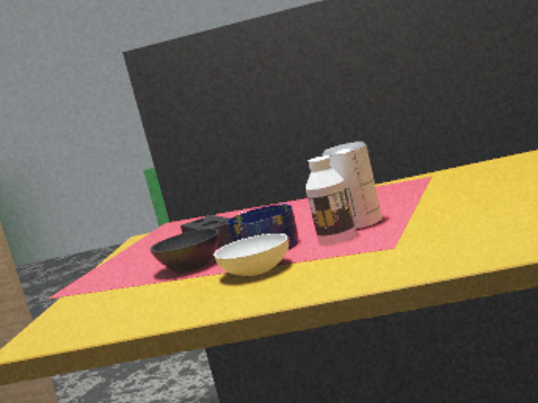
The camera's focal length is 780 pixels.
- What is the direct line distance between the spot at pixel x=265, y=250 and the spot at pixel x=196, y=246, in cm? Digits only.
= 15
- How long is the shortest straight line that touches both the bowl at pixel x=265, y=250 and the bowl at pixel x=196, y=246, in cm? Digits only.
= 5
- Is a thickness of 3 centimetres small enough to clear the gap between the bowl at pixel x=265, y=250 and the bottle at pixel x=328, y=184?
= Yes.
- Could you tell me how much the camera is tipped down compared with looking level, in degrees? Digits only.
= 10
